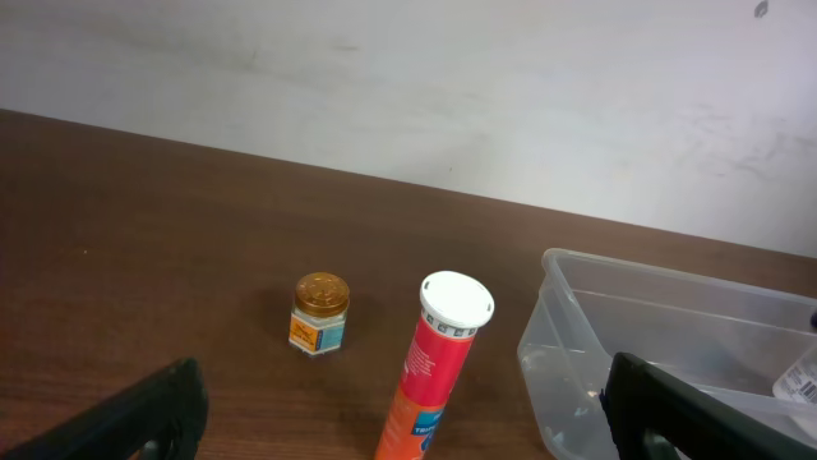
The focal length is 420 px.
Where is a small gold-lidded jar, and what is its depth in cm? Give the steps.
Position in the image: (322, 289)
Edge pixels: (313, 354), (325, 272)
Span in the image = √((325 − 313)² + (354 − 272)²) = 83 px
Real span ≈ 6.2 cm
Distance from the camera = focal length × real span / span in the image = 420 × 6.2 / 83 = 31.4 cm
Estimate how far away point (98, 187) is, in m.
0.443
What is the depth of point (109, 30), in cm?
51.0
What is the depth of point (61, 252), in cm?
35.0
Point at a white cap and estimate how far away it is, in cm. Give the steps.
Position in the image: (455, 298)
Edge pixels: (421, 288), (492, 311)
Span in the image = √((492 − 421)² + (311 − 288)²) = 75 px
Real span ≈ 3.2 cm
Distance from the camera = focal length × real span / span in the image = 420 × 3.2 / 75 = 17.9 cm
